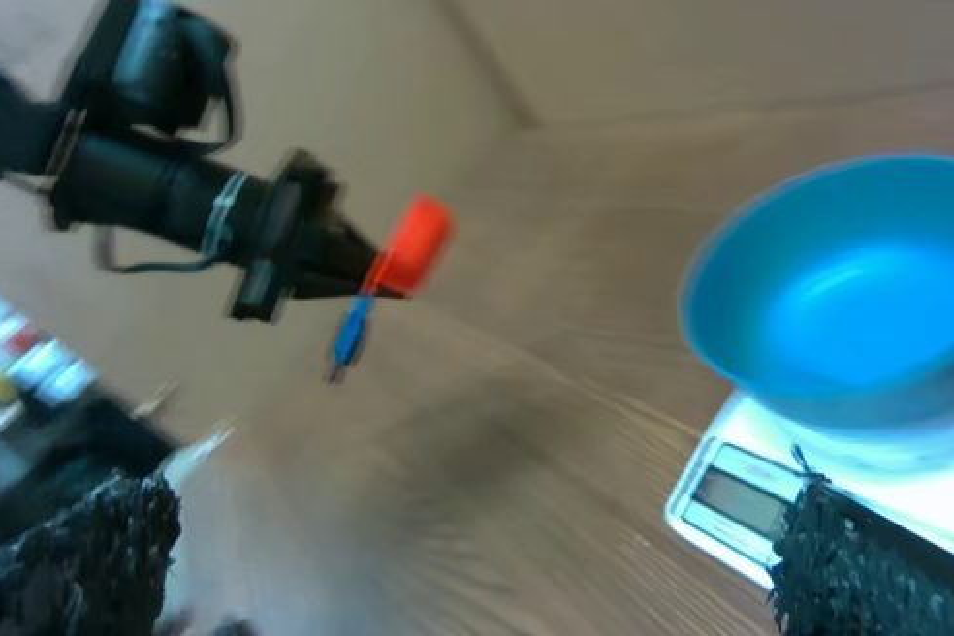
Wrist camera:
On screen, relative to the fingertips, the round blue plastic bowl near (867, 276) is higher.
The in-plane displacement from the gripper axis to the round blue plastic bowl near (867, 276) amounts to 9.2 in right and 3.3 in down.
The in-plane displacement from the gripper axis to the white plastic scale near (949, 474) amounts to 8.7 in right and 5.3 in down.
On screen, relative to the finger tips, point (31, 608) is lower.
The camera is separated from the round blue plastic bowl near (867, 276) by 15.2 in.
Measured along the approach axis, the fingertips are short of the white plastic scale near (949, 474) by 6.4 in.
